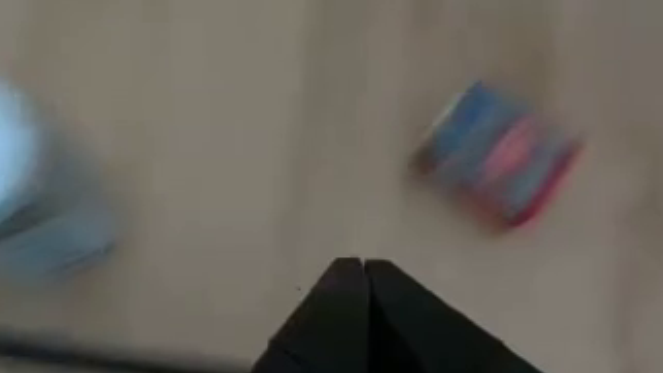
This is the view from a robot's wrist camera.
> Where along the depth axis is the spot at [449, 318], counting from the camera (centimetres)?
8.3 centimetres
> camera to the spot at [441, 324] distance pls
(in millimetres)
80 millimetres
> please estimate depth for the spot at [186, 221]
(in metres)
0.431 metres
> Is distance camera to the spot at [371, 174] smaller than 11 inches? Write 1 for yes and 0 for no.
0
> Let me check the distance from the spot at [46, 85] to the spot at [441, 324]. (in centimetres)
43.2 centimetres
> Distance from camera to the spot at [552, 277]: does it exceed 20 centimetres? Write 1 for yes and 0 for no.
1
